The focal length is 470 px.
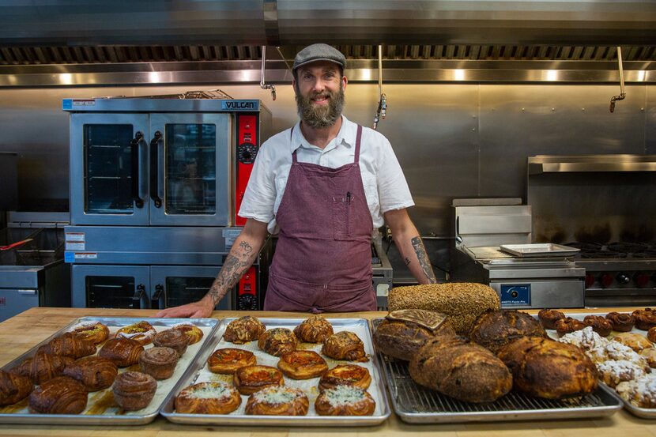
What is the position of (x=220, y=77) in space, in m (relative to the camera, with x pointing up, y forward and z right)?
(1.33, 4.47, -1.02)

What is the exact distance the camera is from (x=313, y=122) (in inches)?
95.3

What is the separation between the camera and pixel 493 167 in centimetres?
458

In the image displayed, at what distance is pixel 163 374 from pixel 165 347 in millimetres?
107

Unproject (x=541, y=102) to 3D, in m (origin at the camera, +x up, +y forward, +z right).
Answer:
(1.12, 4.58, 2.05)

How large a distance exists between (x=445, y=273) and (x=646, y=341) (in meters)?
2.99

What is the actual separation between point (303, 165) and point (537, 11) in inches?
49.3

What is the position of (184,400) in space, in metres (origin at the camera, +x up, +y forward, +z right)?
(-0.45, 1.17, -0.35)

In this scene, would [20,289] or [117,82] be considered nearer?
[20,289]

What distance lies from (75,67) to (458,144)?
3.74 m

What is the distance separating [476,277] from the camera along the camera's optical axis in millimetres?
3670

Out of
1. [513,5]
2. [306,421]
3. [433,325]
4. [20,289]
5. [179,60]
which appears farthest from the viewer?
[179,60]

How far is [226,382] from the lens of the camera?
1.37 metres

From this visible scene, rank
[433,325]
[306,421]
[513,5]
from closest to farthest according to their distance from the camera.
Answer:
[306,421] → [433,325] → [513,5]

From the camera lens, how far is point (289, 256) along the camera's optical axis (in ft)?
7.97

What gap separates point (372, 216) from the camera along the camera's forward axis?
99.2 inches

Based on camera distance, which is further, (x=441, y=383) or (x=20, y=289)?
(x=20, y=289)

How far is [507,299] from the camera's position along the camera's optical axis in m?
3.42

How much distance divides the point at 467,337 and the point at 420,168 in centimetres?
324

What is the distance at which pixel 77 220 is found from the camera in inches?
147

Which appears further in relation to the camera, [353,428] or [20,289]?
[20,289]

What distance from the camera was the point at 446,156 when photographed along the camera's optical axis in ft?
15.1

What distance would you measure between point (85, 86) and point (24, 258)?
1.71 meters
